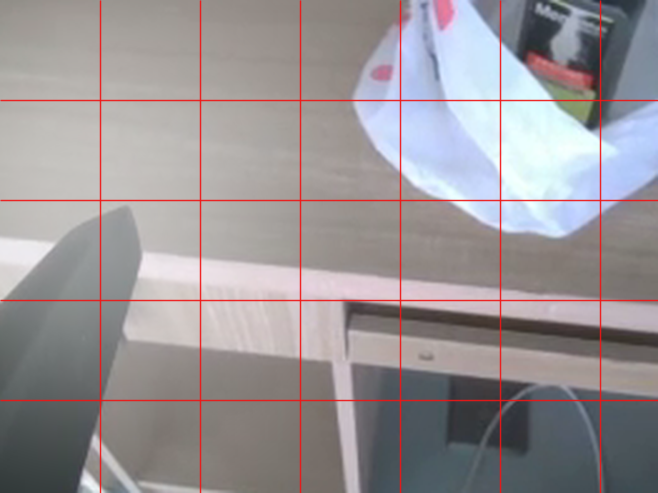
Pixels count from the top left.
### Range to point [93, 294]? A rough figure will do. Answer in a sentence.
Along the camera's viewing axis, point [93, 294] is 11 cm out.

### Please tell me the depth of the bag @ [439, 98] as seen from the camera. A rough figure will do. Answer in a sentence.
The bag @ [439, 98] has a depth from the camera of 47 cm.

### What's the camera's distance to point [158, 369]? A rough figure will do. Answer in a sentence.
Point [158, 369] lies at roughly 104 cm from the camera.

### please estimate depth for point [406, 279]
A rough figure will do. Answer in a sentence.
Point [406, 279] has a depth from the camera of 45 cm.

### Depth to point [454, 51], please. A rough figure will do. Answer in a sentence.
Seen from the camera, point [454, 51] lies at a depth of 44 cm.

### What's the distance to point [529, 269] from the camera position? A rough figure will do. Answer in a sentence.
Point [529, 269] has a depth from the camera of 46 cm.

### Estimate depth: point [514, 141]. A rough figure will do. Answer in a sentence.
Measured from the camera, point [514, 141] is 42 cm away.

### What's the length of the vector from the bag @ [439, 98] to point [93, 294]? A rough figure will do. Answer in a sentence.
The distance separating the bag @ [439, 98] and point [93, 294] is roughly 38 cm.

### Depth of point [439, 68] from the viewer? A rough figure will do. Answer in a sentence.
The distance between the lens and point [439, 68] is 47 cm.

